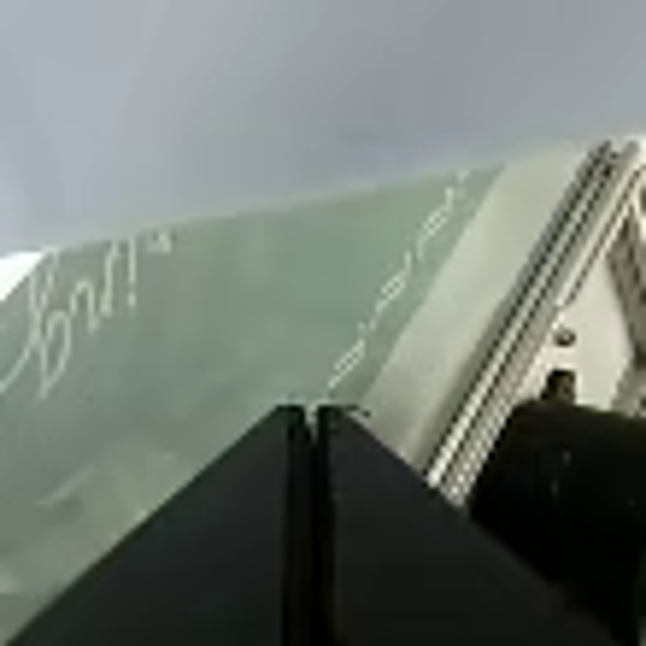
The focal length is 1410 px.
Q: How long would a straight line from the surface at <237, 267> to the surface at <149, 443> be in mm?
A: 62 millimetres.
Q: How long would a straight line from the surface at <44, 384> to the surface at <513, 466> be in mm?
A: 238 millimetres.
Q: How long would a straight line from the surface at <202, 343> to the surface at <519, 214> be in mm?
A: 211 millimetres.
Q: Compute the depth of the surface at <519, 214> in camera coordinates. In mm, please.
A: 588 millimetres.
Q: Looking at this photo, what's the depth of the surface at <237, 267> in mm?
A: 432 millimetres.
